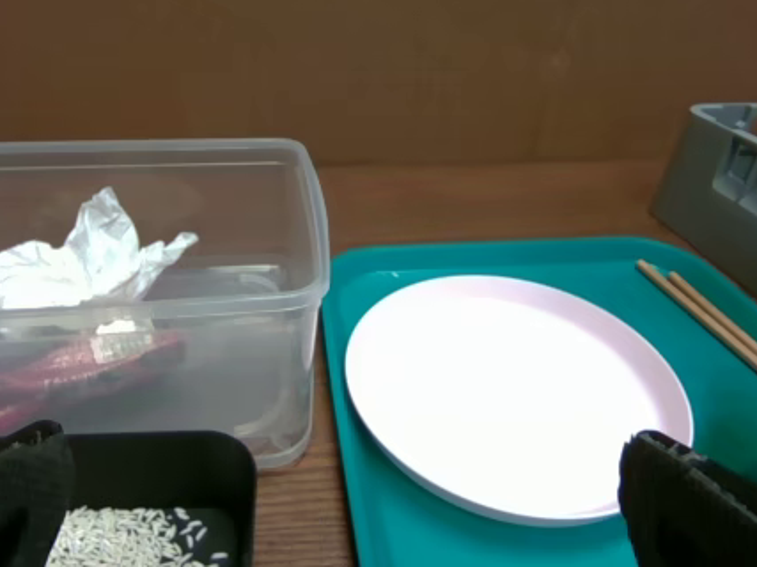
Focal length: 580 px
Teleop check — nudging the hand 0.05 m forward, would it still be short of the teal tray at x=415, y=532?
yes
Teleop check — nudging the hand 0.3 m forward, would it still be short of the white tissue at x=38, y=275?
no
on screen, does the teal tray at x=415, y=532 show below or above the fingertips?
below
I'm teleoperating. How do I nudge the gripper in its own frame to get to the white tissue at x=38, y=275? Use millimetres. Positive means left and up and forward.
(184, -91, 227)
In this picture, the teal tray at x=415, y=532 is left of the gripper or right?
right
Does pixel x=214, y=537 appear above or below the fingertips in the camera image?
below
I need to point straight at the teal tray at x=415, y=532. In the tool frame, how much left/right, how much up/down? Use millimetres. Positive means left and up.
(-31, -160)
